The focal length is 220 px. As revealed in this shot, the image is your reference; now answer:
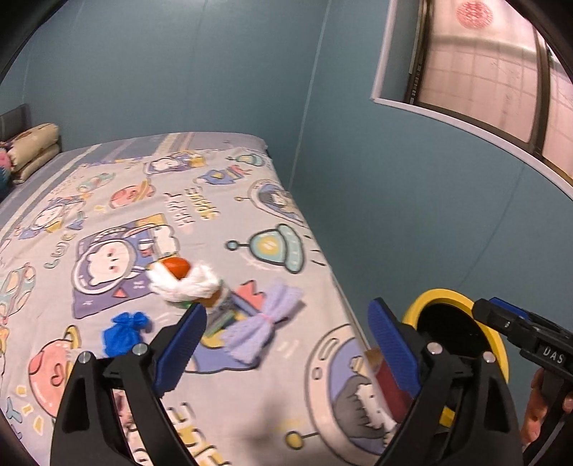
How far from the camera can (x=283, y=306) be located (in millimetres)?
317

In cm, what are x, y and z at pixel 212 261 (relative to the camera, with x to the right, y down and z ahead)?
(-14.2, 3.4, 40.4)

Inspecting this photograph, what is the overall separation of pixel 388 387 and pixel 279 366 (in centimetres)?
17.0

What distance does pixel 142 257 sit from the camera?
0.378m

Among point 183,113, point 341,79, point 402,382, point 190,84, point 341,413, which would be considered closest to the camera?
point 402,382

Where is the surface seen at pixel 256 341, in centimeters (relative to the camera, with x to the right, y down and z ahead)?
(-3.9, 12.7, 26.5)

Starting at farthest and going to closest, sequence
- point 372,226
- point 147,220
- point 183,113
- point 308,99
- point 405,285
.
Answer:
point 308,99, point 183,113, point 372,226, point 405,285, point 147,220

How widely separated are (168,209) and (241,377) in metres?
0.450

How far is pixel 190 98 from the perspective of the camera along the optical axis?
1.173 meters

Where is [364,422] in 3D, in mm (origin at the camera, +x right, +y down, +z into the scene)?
(101, 233, 203)

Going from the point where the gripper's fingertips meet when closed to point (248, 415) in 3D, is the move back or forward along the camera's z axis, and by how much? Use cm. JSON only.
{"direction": "forward", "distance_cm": 7.2}

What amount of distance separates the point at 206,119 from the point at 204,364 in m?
1.550

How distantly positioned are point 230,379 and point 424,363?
254 millimetres

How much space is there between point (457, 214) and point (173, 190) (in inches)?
31.76

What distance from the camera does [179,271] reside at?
347mm

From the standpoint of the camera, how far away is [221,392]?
0.222m

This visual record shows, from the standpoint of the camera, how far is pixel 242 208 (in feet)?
1.860

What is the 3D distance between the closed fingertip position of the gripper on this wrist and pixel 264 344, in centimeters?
19.7

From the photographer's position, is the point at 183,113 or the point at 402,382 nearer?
the point at 402,382

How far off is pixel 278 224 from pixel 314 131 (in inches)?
41.67

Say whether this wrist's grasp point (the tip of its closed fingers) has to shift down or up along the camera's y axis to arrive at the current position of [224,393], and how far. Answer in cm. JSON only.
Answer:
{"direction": "down", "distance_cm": 15.3}

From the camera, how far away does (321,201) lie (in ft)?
4.137

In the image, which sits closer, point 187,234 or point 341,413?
point 341,413

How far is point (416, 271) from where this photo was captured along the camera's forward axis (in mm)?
595

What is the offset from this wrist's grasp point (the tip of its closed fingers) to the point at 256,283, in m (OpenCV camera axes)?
(-0.052, 0.035, 0.251)

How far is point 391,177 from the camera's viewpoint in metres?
0.696

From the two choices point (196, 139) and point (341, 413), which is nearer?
point (341, 413)
